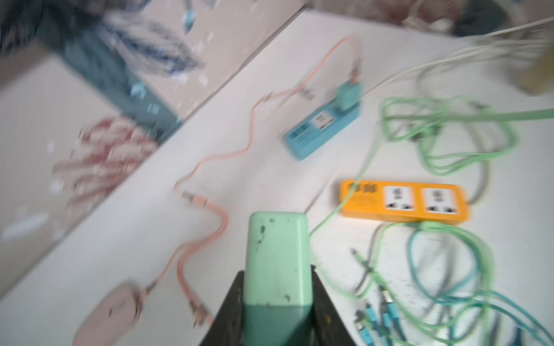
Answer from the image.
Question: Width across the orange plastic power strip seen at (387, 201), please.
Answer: 5.2 cm

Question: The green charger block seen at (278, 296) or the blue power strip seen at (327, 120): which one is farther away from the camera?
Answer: the blue power strip

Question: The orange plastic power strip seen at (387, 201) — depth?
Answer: 28.0 cm

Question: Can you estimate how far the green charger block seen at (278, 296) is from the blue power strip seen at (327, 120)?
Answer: 33.8 cm

